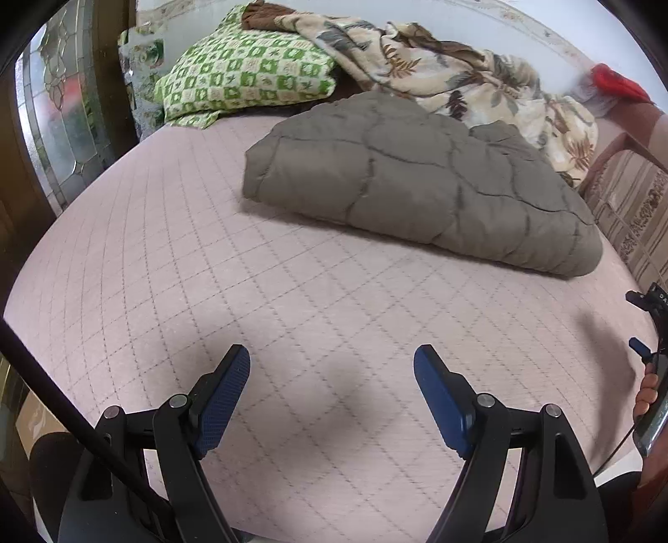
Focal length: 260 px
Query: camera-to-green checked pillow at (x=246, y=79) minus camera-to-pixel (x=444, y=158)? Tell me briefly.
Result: 197 mm farther.
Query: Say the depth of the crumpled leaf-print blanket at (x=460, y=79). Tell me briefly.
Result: The depth is 443 mm.
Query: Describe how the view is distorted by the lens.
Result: The wide-angle lens makes the scene bulge and curve towards the edges.
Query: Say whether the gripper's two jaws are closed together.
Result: No, the two jaws are spread wide apart.
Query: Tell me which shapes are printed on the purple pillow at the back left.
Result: The pillow is green and white, not purple.
